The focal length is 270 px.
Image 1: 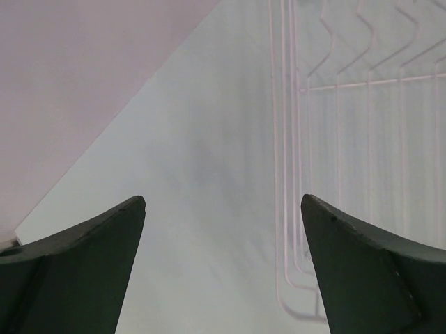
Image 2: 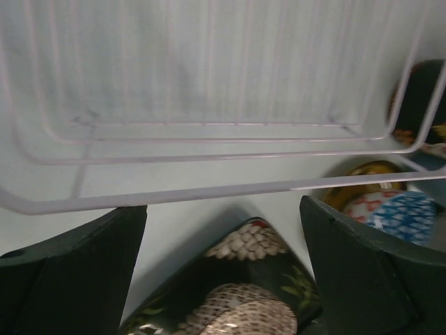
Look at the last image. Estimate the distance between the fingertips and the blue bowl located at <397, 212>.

Approximately 22.6 centimeters

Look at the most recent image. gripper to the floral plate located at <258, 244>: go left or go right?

Right

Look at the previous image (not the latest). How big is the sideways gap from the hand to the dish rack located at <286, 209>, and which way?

Right: 7.3 centimeters

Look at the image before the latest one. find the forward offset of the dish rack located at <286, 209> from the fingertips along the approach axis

Approximately 8.4 centimeters

